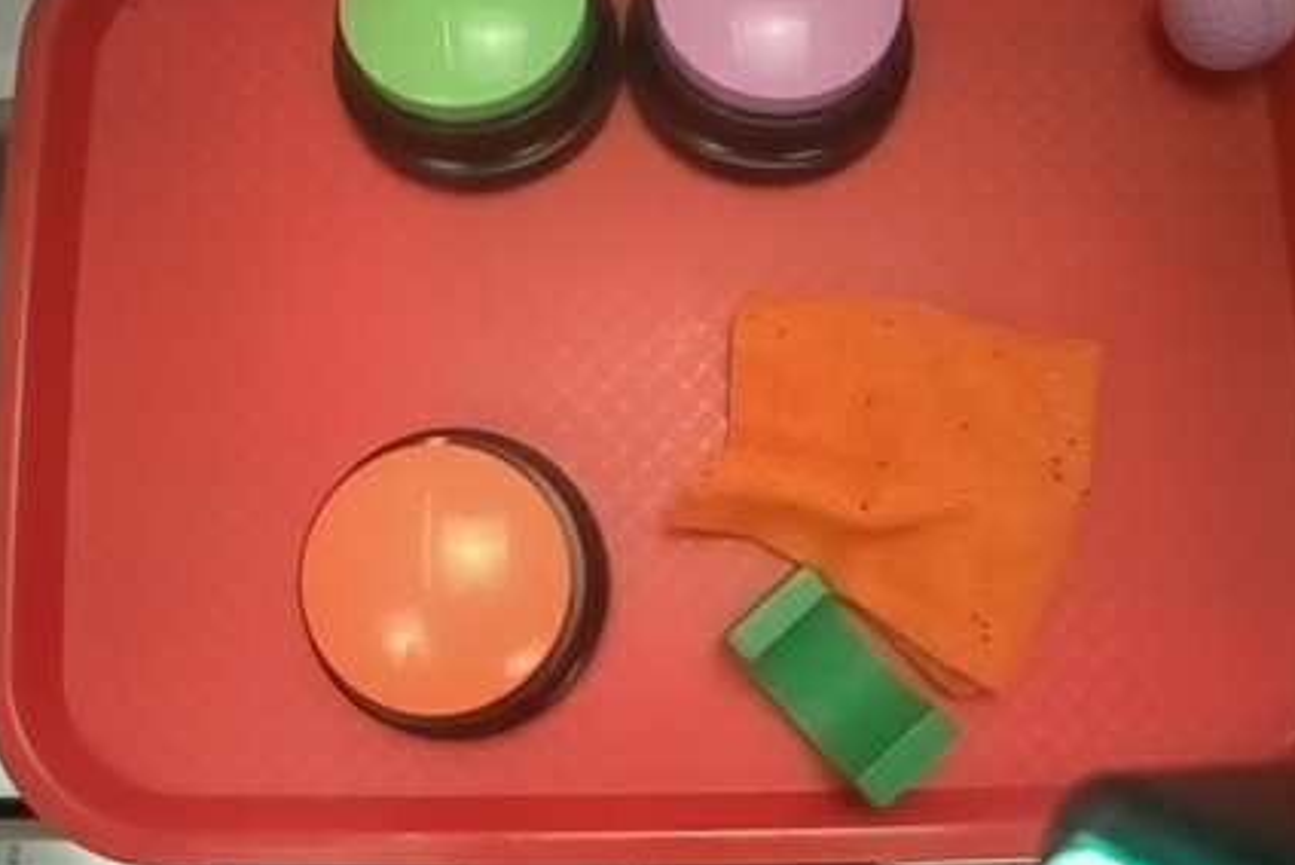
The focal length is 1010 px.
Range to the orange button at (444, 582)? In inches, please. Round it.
10
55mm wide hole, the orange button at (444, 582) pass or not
Nope.
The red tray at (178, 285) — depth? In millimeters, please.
292
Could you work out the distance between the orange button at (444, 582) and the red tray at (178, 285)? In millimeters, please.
131
